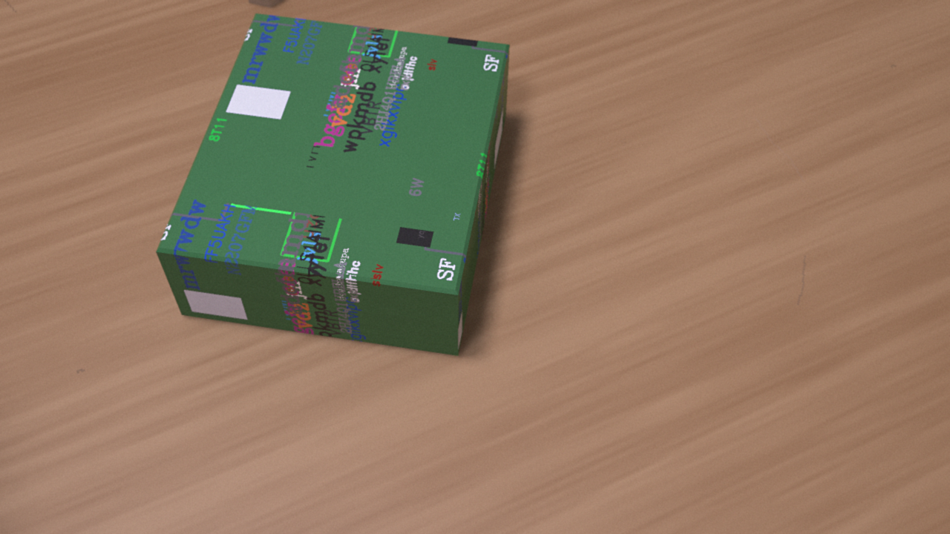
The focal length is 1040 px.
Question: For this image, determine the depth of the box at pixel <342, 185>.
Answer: 10.0 in

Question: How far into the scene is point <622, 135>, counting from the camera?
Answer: 11.9 in

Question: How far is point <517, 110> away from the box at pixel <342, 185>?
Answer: 3.0 in

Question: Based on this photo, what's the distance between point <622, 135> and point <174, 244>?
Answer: 5.2 in

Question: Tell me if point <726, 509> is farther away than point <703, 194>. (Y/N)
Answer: N

